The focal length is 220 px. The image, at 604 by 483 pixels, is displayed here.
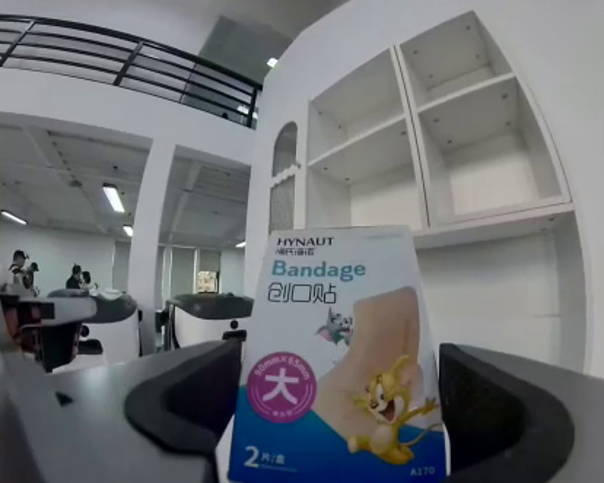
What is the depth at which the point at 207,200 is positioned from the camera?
357.8 centimetres

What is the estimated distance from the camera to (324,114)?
88.9 centimetres

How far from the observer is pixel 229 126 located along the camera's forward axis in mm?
2194

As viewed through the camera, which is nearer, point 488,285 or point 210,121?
point 488,285

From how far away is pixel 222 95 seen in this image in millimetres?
2416

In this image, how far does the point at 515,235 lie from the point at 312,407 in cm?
67.1

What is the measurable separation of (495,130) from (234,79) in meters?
3.08

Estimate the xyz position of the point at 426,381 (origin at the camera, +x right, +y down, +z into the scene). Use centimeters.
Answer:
(5.1, 6.1, 7.5)

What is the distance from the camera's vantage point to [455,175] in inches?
23.20

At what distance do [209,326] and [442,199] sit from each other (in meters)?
1.25

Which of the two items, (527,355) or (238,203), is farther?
(238,203)

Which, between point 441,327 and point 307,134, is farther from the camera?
point 307,134

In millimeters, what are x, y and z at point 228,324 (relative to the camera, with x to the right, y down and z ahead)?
(-438, 480, 1240)

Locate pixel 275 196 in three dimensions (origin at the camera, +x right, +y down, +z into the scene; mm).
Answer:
(-116, -191, 931)

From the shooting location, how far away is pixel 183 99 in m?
2.24

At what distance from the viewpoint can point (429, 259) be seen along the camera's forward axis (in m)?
0.67

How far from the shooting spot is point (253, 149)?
2.32m

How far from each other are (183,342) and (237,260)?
21.511 feet

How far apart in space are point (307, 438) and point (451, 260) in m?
0.71

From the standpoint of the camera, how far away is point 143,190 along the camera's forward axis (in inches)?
66.82

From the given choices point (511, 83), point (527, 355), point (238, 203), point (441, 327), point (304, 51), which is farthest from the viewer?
point (238, 203)

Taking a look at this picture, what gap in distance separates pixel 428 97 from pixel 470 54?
0.22 metres

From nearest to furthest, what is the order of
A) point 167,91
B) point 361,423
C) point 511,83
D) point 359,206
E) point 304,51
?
point 361,423 → point 511,83 → point 359,206 → point 304,51 → point 167,91
